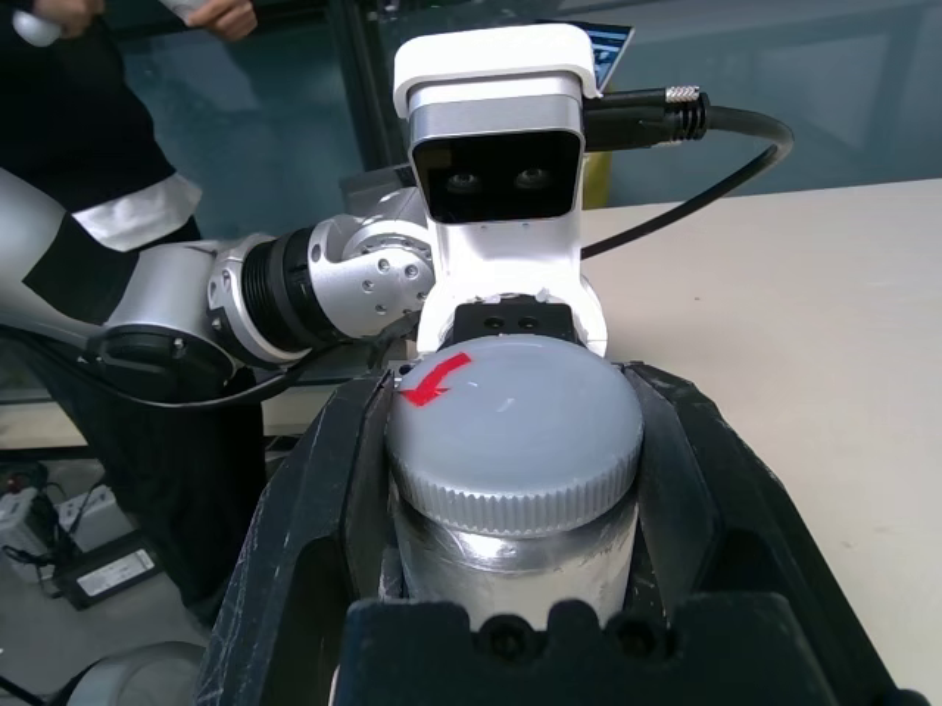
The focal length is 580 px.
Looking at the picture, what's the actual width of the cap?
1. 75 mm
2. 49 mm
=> 2.
